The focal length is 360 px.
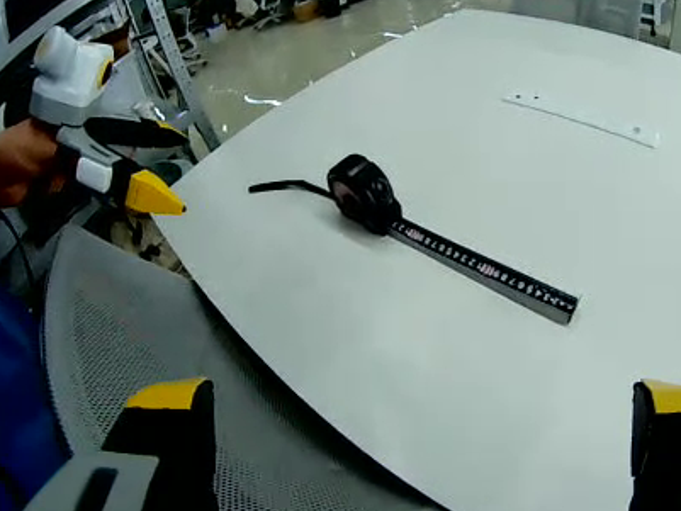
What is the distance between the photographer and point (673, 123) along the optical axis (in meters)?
0.405

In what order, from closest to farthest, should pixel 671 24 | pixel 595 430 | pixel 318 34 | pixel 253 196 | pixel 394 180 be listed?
pixel 595 430 < pixel 394 180 < pixel 253 196 < pixel 671 24 < pixel 318 34

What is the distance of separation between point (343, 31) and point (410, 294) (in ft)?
13.476

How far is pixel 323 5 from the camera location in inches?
163.37

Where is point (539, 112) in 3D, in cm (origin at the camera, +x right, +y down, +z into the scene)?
(33.2, -24.2, 51.1)

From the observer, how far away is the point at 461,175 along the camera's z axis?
464 mm

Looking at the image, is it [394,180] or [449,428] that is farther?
[394,180]

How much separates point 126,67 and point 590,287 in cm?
145.8

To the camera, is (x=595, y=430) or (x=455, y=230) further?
(x=455, y=230)

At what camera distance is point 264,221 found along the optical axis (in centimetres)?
51.8

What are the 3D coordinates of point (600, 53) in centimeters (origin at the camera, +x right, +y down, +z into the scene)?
(62.0, -49.5, 61.0)

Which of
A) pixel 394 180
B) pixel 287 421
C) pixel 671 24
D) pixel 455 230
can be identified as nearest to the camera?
pixel 287 421

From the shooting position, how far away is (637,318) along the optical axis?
26.9cm

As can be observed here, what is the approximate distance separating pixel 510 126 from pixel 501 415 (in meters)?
0.444

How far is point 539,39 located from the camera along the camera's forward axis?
712mm

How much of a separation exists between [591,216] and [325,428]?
15.26 inches

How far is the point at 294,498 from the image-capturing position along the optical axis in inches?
9.52

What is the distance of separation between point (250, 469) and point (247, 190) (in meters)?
0.435

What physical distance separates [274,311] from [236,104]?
3.018 m

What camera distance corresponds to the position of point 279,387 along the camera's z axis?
368mm

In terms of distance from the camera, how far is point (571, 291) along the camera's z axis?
0.315 m

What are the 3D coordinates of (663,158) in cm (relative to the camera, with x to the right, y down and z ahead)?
(48.5, -13.9, 37.1)

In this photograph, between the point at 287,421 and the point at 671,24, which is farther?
the point at 671,24
